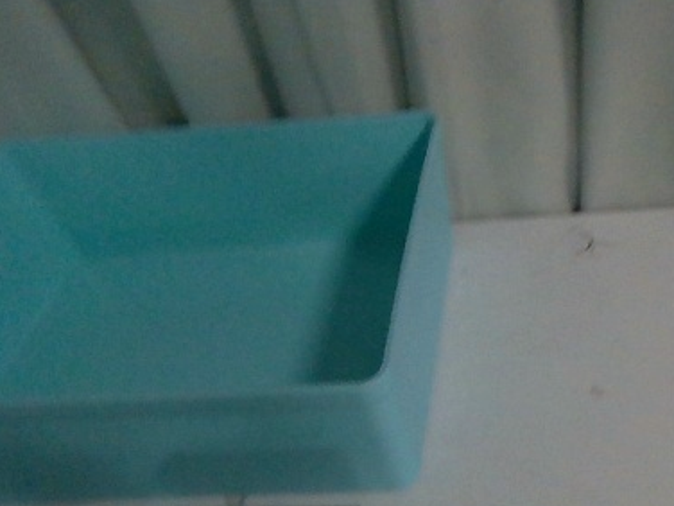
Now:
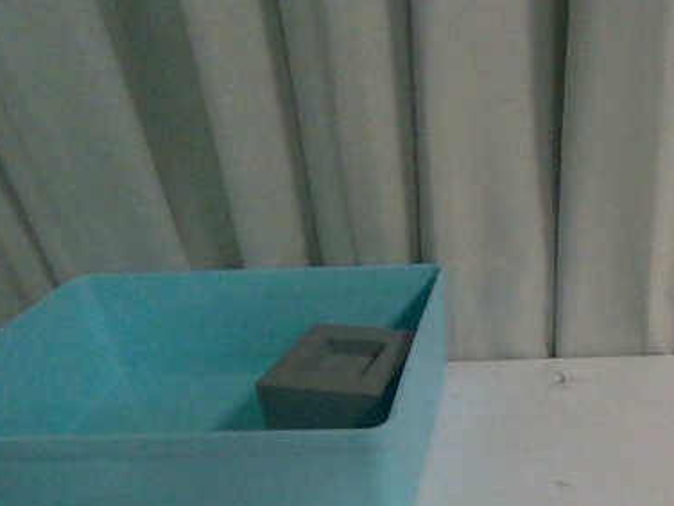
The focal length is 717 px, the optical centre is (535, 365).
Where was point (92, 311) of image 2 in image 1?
[18, 185]
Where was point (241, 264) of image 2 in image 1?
[184, 114]
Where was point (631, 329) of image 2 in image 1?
[672, 175]
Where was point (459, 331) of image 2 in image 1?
[465, 187]
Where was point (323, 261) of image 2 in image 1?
[286, 107]
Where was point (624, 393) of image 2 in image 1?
[665, 261]
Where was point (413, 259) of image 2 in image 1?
[399, 102]
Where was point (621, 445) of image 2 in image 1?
[663, 335]
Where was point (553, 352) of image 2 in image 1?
[577, 204]
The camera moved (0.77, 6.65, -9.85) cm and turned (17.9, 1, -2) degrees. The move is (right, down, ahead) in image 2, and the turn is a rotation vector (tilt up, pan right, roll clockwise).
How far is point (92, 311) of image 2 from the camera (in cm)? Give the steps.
Match in image 1: (18, 185)
Lens distortion: small
Corrected for the turn = (18, 185) rotated by (-17.9, -1, 2) degrees = (18, 394)
Shift in y = 394 − 311 = 83 px
Pixels from centre = 394 − 365 = 29 px
Depth = (focal length × move down − pixels from centre × move ahead) / shift = (717 × 6.65 − 29 × (-9.85)) / 83 = (4768.05 − (-285.65)) / 83 = 5053.7 / 83 = 60.9 cm
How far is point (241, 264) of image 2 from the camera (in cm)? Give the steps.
Match in image 1: (184, 114)
Lens distortion: small
Corrected for the turn = (184, 114) rotated by (-17.9, -1, 2) degrees = (194, 335)
Shift in y = 335 − 264 = 71 px
Pixels from centre = 335 − 365 = -30 px
Depth = (focal length × move down − pixels from centre × move ahead) / shift = (717 × 6.65 − (-30) × (-9.85)) / 71 = (4768.05 − 295.5) / 71 = 4472.55 / 71 = 63.0 cm
